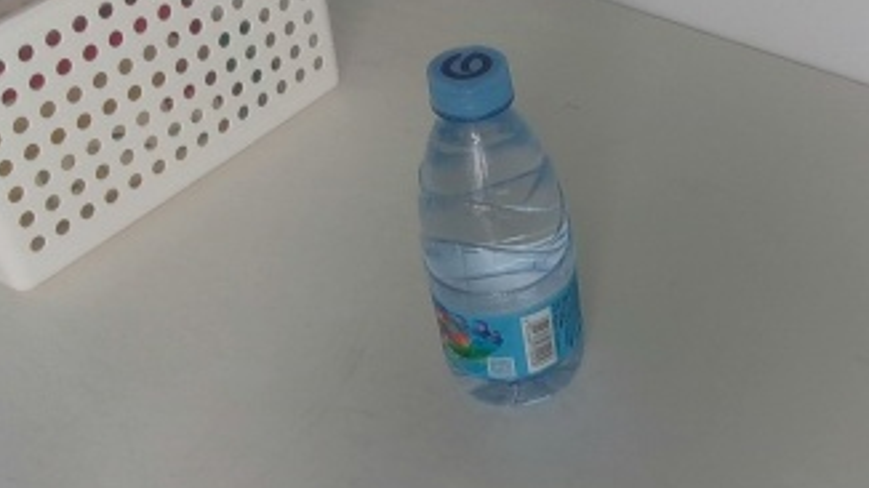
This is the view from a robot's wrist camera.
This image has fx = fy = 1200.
<question>What gripper opening do I need for the bottle at (491,198) in cm?</question>
<answer>Roughly 5.8 centimeters.</answer>
<question>Give the depth of the bottle at (491,198) relative to the camera. (Unit: cm)</question>
<answer>The bottle at (491,198) sits about 46.8 centimeters away.</answer>
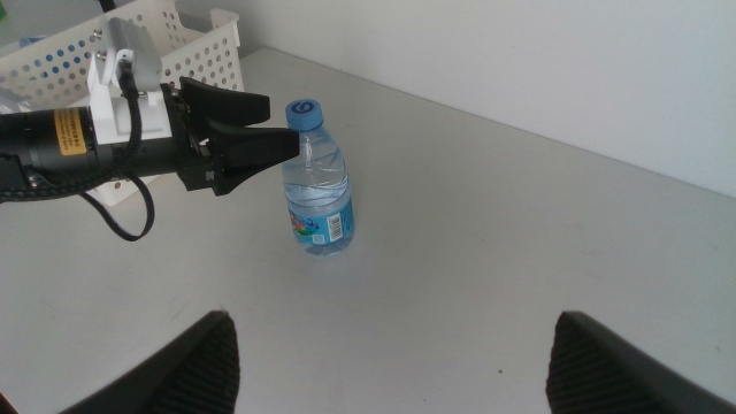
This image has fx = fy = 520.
<question>Give the depth of the bottle at (315,173) relative to the camera. (Unit: cm)</question>
<answer>The bottle at (315,173) sits about 46.8 centimeters away.</answer>
